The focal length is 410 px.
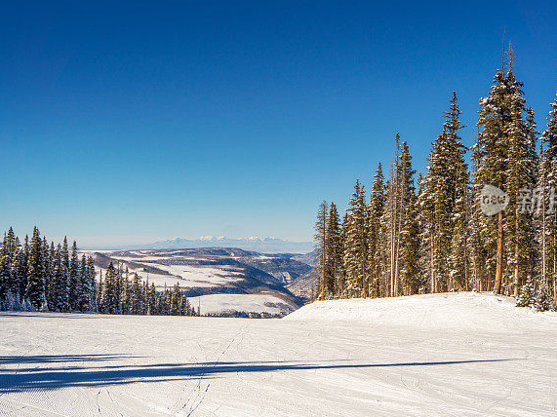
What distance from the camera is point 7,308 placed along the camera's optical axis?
58397 millimetres

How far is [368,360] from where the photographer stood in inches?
397

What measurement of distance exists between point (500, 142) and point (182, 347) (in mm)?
24958

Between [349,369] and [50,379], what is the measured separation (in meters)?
6.08

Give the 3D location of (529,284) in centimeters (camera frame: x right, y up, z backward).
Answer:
(1343, -410, -2099)

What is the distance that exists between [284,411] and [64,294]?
216ft

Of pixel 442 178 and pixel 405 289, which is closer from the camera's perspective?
pixel 442 178

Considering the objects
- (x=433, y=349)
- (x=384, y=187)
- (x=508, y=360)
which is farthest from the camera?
(x=384, y=187)

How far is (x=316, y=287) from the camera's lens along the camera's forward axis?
74.2 m

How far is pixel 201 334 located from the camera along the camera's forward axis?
16012 millimetres

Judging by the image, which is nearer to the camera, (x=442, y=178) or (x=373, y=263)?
(x=442, y=178)

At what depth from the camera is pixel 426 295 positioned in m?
27.8

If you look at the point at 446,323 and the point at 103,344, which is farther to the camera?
the point at 446,323

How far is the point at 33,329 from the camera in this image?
58.2 feet

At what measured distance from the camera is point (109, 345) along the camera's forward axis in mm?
13137

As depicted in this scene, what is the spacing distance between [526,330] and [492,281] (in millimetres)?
28417

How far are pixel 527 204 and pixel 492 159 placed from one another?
3.90 m

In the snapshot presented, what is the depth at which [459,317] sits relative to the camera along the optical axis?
63.7 ft

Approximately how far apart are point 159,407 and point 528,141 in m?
28.5

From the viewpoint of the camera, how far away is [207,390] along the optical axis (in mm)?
7484

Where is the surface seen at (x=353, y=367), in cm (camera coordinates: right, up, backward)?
(172, -361, -920)

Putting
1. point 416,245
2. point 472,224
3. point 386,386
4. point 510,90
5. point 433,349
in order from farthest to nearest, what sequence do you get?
point 416,245, point 472,224, point 510,90, point 433,349, point 386,386

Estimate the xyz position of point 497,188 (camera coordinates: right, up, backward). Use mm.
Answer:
(15430, 1392, -27548)
